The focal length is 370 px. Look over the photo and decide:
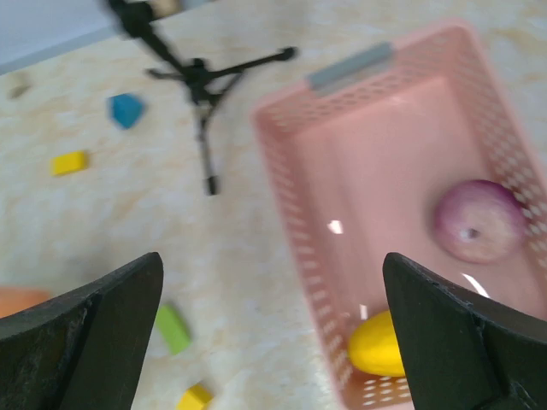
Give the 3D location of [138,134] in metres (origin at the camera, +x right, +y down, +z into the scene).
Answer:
(-0.179, -0.093, 0.492)

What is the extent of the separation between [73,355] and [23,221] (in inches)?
21.25

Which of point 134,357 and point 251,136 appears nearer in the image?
point 134,357

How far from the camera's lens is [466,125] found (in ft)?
1.212

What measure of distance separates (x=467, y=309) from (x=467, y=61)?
31.3 cm

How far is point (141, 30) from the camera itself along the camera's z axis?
0.304 metres

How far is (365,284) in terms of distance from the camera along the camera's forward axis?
1.242ft

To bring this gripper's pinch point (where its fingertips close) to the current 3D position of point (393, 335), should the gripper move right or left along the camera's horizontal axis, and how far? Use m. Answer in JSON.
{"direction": "right", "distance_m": 0.104}

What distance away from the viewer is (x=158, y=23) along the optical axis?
0.511 metres

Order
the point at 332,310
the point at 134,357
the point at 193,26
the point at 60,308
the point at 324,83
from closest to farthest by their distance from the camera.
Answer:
the point at 60,308
the point at 134,357
the point at 324,83
the point at 332,310
the point at 193,26

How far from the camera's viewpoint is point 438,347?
0.096 meters

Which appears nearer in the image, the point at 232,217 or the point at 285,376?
the point at 285,376

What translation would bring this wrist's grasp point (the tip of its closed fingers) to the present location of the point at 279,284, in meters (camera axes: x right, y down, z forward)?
(0.007, 0.066, 0.257)

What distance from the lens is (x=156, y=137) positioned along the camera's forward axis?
19.02 inches

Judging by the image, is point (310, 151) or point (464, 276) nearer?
point (464, 276)

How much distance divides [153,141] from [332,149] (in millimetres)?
233

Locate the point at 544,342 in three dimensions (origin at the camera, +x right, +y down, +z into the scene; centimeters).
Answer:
(4.6, 2.3, 6.1)

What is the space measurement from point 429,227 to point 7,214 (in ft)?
1.862

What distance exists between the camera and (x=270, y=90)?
1.464 feet

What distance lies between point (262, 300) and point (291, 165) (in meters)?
0.152

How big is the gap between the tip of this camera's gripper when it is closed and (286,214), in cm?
19.4

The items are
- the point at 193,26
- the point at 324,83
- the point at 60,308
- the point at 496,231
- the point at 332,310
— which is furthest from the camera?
the point at 193,26

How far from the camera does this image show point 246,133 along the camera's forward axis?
1.465 feet

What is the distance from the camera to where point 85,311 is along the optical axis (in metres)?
0.089

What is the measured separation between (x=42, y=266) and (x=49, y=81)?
0.892ft

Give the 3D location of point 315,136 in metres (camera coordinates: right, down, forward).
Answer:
(0.048, -0.078, 0.420)

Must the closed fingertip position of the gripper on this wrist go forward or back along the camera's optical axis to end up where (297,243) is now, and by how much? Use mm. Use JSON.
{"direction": "forward", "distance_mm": 189}
